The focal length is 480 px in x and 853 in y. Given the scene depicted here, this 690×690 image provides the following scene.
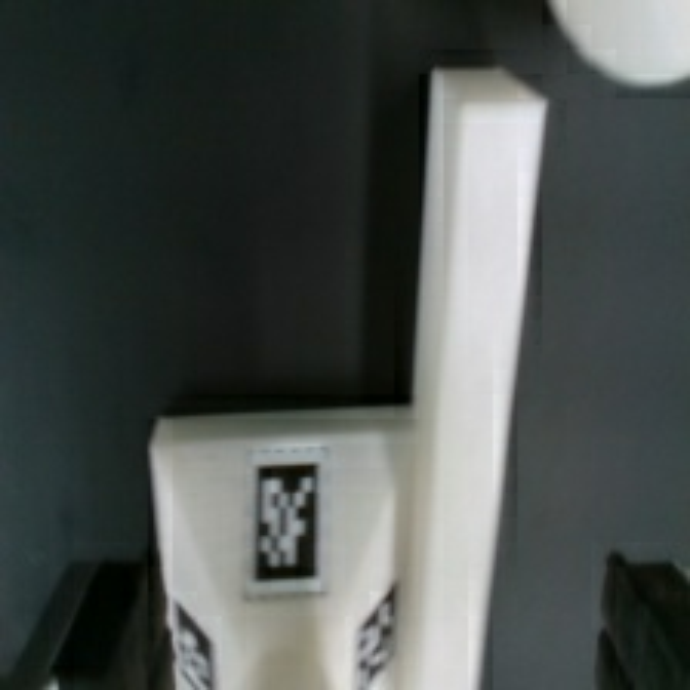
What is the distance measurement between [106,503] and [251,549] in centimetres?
5.6

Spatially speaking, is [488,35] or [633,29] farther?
[488,35]

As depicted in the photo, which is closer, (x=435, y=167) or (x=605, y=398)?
(x=435, y=167)

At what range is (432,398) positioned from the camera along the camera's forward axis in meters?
0.144

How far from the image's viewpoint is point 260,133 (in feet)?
0.472

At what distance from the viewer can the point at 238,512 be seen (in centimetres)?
15.4

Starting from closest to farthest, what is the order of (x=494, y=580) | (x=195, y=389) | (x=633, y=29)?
1. (x=633, y=29)
2. (x=195, y=389)
3. (x=494, y=580)

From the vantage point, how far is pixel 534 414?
178 mm

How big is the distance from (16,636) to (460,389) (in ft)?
0.555

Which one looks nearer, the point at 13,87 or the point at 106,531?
the point at 13,87

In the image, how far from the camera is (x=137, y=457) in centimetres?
16.6

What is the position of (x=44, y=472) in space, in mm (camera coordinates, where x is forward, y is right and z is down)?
(164, -103, 25)

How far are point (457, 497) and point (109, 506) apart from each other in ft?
0.388

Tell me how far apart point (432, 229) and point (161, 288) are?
84 mm

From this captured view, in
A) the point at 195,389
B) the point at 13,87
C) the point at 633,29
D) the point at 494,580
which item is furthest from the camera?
the point at 494,580

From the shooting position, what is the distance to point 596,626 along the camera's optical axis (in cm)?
20.7

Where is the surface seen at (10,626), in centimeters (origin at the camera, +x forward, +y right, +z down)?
(17.8, -12.5, 5.9)

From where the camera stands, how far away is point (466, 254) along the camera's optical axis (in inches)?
4.97

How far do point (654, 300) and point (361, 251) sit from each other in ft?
0.343

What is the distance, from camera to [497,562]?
0.633 feet

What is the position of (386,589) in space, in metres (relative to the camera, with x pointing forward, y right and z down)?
(0.169, 0.013, 0.049)

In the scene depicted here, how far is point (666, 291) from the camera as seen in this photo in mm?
171

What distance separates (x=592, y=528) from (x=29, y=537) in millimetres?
209
